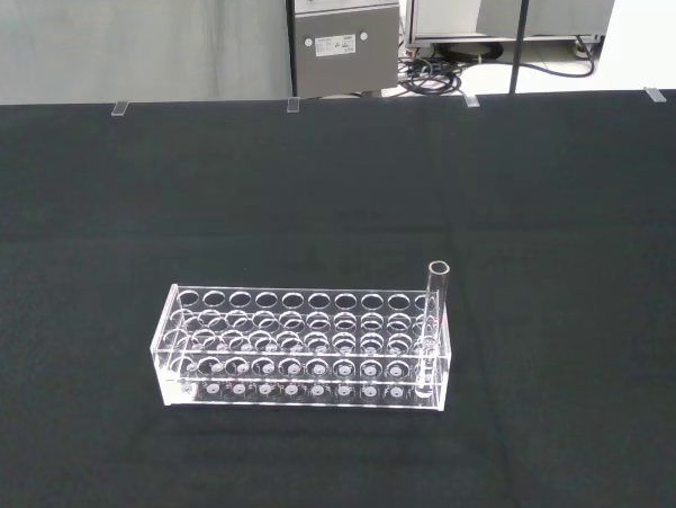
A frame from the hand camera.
Comparing how far the point at (553,103) and the point at (315,486) are from the camera, the nearer is the point at (315,486).
Comparing how far the point at (566,23) and the tube at (438,297) are from the camera, the nearer is the tube at (438,297).
Comparing how far the point at (584,104) and the point at (353,80) are from the camera, the nearer is the point at (584,104).
The camera sees the point at (433,68) at a depth of 2.63 metres.
The distance from the camera to the point at (434,74) is 2.59 metres.
The 3D distance between the tube at (438,297) and the point at (584,104) comes to 0.61 metres.
